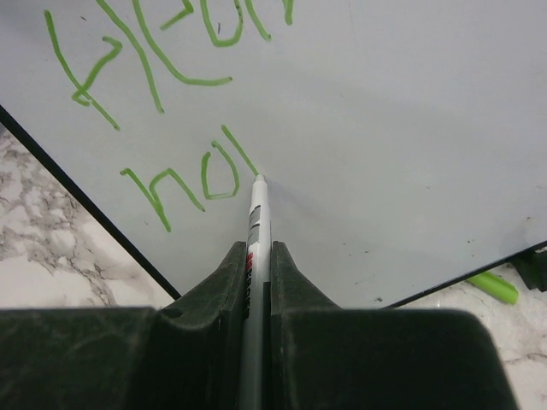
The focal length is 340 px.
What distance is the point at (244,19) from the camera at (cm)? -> about 14.2 cm
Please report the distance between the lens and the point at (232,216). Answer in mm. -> about 194 mm
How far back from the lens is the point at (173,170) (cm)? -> about 17.4 cm
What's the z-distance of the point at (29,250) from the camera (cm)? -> about 40.2 cm
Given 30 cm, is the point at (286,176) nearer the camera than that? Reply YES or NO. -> YES
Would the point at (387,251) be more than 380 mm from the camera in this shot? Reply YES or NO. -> NO
